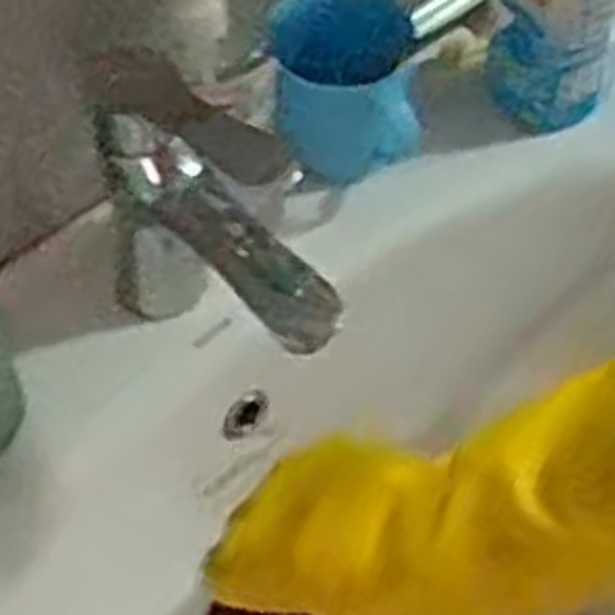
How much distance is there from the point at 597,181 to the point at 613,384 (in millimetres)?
344

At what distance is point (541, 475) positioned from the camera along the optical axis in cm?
48.0

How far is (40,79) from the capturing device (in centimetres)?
70.4

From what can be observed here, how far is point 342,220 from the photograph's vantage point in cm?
76.2

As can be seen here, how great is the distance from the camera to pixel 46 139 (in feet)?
2.351

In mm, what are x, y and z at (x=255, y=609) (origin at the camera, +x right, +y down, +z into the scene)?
(-21, 118, 520)

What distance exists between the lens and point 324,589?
512mm

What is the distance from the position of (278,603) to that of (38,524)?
0.214 m

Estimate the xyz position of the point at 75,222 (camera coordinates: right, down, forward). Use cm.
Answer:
(-13.2, -4.8, 73.3)

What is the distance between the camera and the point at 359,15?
71.6cm

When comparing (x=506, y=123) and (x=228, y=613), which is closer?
(x=228, y=613)

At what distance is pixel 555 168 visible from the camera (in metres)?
0.785

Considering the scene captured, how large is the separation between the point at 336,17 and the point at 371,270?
0.152 meters

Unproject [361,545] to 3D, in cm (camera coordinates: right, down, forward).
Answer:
(2.1, 9.1, 50.9)

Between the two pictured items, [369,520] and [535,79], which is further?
[535,79]

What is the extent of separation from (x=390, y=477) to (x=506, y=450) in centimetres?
5.2

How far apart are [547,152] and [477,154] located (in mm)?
43

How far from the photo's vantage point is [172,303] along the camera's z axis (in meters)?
0.715

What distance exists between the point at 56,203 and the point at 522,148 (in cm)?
28.0

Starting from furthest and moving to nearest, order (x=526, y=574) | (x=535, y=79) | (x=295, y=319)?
(x=535, y=79)
(x=295, y=319)
(x=526, y=574)

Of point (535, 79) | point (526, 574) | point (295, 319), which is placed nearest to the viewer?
point (526, 574)

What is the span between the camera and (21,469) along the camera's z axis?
0.681 meters

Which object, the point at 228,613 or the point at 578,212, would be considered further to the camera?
the point at 578,212
